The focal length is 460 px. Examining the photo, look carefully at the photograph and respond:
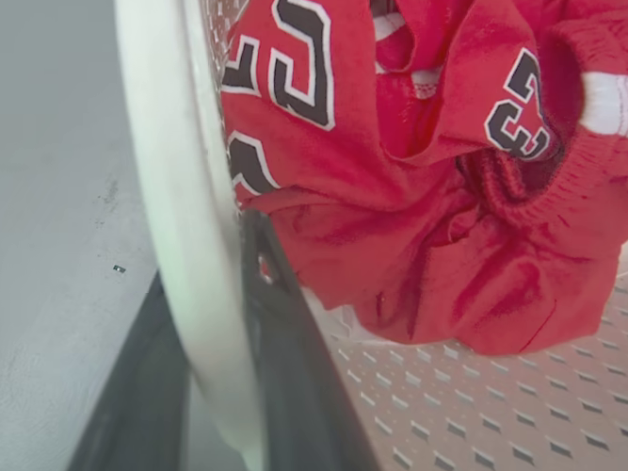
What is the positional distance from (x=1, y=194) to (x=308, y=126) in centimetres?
33.8

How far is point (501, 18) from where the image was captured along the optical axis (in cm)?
18.8

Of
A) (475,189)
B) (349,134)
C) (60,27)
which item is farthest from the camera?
(60,27)

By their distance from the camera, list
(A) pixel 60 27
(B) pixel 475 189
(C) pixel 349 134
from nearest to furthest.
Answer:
(C) pixel 349 134, (B) pixel 475 189, (A) pixel 60 27

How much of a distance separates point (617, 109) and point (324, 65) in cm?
11.2

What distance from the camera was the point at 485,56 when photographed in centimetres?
19.2

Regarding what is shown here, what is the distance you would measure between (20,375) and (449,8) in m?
0.44

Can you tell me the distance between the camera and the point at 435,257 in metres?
0.23

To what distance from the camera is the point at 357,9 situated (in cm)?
16.9

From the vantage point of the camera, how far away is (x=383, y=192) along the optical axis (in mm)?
207

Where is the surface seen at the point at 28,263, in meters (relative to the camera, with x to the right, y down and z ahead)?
(-0.259, 0.027, 0.389)

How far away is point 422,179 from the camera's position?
0.21 meters

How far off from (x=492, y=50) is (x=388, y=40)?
41mm

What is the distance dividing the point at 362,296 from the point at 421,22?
130 mm

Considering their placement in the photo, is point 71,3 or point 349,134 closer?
point 349,134

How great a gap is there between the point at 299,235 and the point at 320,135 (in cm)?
5.4

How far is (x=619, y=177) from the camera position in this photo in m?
0.21

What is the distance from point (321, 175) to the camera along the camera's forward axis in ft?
0.67

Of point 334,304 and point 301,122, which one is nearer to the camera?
point 301,122

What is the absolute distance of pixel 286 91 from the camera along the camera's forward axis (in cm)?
18.8

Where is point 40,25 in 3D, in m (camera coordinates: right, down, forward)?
(-0.254, -0.196, 0.381)

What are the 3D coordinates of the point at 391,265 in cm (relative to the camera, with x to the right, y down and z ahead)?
(3.6, 1.4, 23.6)

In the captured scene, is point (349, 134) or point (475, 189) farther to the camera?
point (475, 189)
